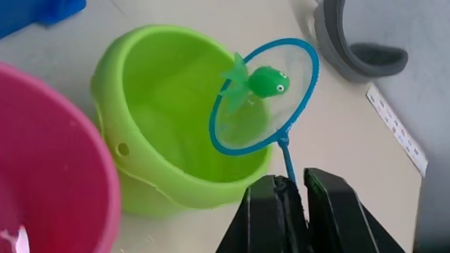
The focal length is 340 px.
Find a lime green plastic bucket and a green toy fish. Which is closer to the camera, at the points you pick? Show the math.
Lime green plastic bucket: pixel (171, 140), depth ≈ 27.4 cm
Green toy fish: pixel (268, 82), depth ≈ 19.7 cm
Depths: 19.7 < 27.4
Answer: green toy fish
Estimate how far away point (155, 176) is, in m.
0.183
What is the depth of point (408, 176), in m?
0.589
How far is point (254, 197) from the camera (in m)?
0.075
